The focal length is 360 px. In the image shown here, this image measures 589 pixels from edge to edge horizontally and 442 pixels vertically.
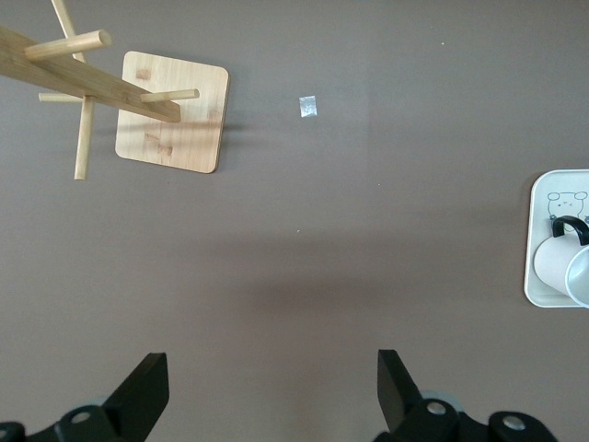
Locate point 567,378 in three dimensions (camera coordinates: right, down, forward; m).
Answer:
(0.454, 0.257, 0.595)

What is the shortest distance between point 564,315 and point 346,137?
1.507 ft

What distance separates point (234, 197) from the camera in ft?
1.865

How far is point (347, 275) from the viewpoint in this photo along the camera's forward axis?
0.581m

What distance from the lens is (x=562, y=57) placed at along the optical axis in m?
0.516

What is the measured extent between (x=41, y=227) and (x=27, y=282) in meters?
0.102

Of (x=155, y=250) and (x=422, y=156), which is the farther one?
(x=155, y=250)

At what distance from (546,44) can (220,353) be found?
27.47 inches

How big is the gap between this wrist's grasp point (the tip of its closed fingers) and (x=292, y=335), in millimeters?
455

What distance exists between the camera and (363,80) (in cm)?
53.2

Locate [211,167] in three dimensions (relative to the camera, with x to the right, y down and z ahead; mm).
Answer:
(-135, -90, 557)

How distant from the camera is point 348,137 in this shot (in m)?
0.546

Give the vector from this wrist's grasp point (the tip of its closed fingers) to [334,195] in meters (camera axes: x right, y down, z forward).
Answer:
(0.069, -0.108, 0.397)

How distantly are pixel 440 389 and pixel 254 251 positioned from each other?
1.296 feet

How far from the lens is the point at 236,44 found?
0.531 metres

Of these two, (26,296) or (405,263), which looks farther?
(26,296)

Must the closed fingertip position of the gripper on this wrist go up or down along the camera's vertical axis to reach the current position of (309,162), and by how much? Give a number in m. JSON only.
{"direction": "up", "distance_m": 0.159}

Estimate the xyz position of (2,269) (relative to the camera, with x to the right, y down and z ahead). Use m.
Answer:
(-0.505, 0.076, 0.605)

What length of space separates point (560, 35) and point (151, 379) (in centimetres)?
66.5

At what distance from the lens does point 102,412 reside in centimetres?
10.7

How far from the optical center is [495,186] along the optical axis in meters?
0.549

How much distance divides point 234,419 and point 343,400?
0.199 metres

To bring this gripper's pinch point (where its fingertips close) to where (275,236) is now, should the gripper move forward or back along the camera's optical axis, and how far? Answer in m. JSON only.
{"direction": "forward", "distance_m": 0.411}

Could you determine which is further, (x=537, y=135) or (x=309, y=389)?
(x=309, y=389)

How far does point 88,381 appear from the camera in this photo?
63.2 centimetres
